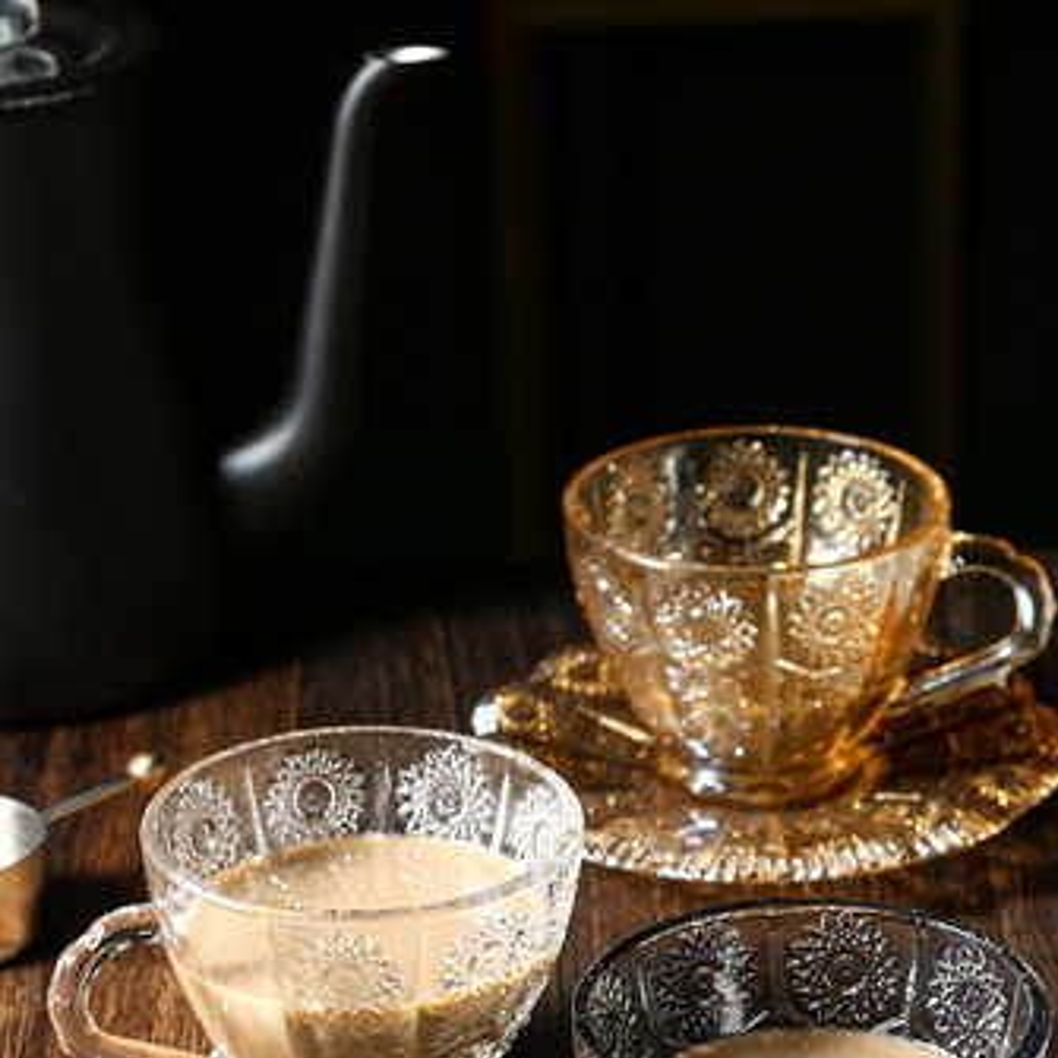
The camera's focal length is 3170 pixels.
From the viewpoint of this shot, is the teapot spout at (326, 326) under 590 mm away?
no

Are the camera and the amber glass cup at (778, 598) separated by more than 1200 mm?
no

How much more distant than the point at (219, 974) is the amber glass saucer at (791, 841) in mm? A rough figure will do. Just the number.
128

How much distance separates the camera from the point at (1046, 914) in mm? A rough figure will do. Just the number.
710

